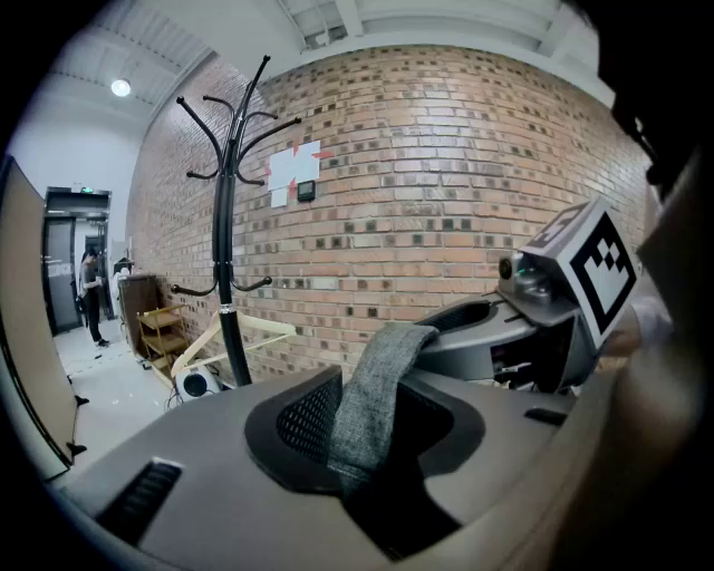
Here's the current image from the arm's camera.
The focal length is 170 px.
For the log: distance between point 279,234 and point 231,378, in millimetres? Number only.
1153

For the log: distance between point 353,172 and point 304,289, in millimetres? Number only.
566

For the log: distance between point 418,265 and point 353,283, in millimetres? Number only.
277

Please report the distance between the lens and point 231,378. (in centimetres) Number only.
100.3

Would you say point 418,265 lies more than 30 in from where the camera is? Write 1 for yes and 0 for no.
0

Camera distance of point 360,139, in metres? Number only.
0.607

